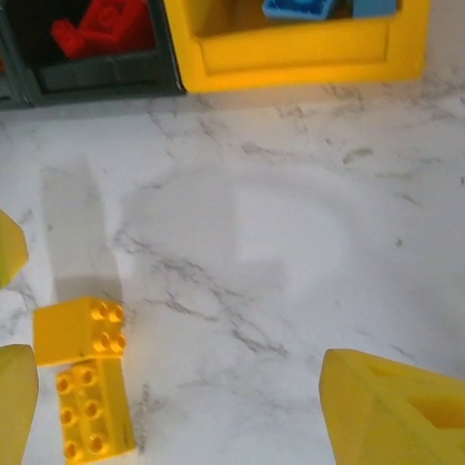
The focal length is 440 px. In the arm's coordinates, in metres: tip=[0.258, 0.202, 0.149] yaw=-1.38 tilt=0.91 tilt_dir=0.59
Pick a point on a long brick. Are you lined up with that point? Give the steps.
Long brick: pixel (93, 412)
Going straight down, the gripper lands at: (307, 377)
Offset right in the image ≈ -0.104 m
Offset up in the image ≈ -0.018 m
Image right, in the arm's axes = (cos(yaw), sin(yaw)) = (cos(-1.38), sin(-1.38)) = (0.190, -0.982)
Image up, in the arm's axes = (-sin(yaw), cos(yaw)) = (0.982, 0.190)
Move = offset right * image right + offset up * image up = -0.104 * (0.190, -0.982) + (-0.018) * (0.982, 0.190) = (-0.037, 0.099) m
New position = tip + move = (0.258, 0.202) + (-0.037, 0.099) = (0.221, 0.301) m
Distance to move = sqrt((-0.037)^2 + 0.099^2) = 0.106 m
Lined up (within 0.02 m)? 0.106 >= 0.02, so no
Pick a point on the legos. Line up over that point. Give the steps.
Legos: pixel (79, 330)
Going straight down, the gripper lands at: (307, 377)
Offset right in the image ≈ -0.109 m
Offset up in the image ≈ 0.022 m
Image right, in the arm's axes = (cos(yaw), sin(yaw)) = (cos(-1.38), sin(-1.38)) = (0.190, -0.982)
Image up, in the arm's axes = (-sin(yaw), cos(yaw)) = (0.982, 0.190)
Move = offset right * image right + offset up * image up = -0.109 * (0.190, -0.982) + 0.022 * (0.982, 0.190) = (0.001, 0.111) m
New position = tip + move = (0.258, 0.202) + (0.001, 0.111) = (0.259, 0.313) m
Distance to move = sqrt(0.001^2 + 0.111^2) = 0.111 m
Already lined up (within 0.02 m)? 0.111 >= 0.02, so no
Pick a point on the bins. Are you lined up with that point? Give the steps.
Bins: pixel (299, 60)
Going straight down, the gripper lands at: (307, 377)
Offset right in the image ≈ 0.020 m
Offset up in the image ≈ 0.144 m
Image right, in the arm's axes = (cos(yaw), sin(yaw)) = (cos(-1.38), sin(-1.38)) = (0.190, -0.982)
Image up, in the arm's axes = (-sin(yaw), cos(yaw)) = (0.982, 0.190)
Move = offset right * image right + offset up * image up = 0.020 * (0.190, -0.982) + 0.144 * (0.982, 0.190) = (0.145, 0.008) m
New position = tip + move = (0.258, 0.202) + (0.145, 0.008) = (0.403, 0.210) m
Distance to move = sqrt(0.145^2 + 0.008^2) = 0.145 m
Lined up (within 0.02 m)? 0.145 >= 0.02, so no
